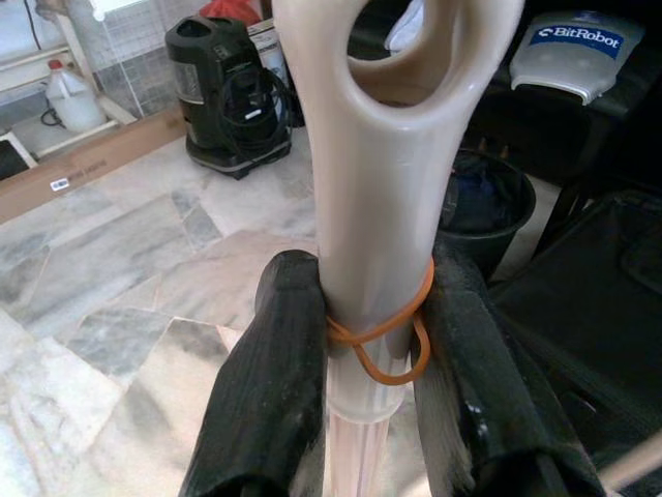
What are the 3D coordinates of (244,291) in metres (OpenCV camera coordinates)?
(-0.222, 0.108, 1.042)

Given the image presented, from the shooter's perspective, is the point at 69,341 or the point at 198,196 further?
the point at 198,196

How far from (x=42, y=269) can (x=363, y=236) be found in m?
1.320

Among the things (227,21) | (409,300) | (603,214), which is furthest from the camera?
(227,21)

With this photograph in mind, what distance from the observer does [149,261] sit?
1.124m

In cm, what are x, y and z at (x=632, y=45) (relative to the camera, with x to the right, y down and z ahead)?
(53.1, -36.0, 75.1)

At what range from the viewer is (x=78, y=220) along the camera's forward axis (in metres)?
1.245

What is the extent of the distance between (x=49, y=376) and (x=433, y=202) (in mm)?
1106

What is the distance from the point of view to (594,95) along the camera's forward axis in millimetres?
703

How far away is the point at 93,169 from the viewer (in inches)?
53.18

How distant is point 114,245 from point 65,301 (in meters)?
0.193

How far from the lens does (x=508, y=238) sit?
804 millimetres

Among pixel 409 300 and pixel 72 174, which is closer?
pixel 409 300

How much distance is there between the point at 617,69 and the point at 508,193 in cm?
27.2

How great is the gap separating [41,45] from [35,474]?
137.4 centimetres

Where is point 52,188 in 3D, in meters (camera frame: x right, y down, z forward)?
(-0.871, -0.181, 1.299)

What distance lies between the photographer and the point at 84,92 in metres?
1.454

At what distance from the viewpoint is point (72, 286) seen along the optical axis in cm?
108.2

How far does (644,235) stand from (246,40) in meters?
1.051

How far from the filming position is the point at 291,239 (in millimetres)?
1147

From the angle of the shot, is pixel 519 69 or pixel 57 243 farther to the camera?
pixel 57 243

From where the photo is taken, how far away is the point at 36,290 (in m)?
1.081

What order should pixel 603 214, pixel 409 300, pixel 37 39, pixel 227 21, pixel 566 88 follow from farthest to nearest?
pixel 37 39 → pixel 227 21 → pixel 603 214 → pixel 566 88 → pixel 409 300
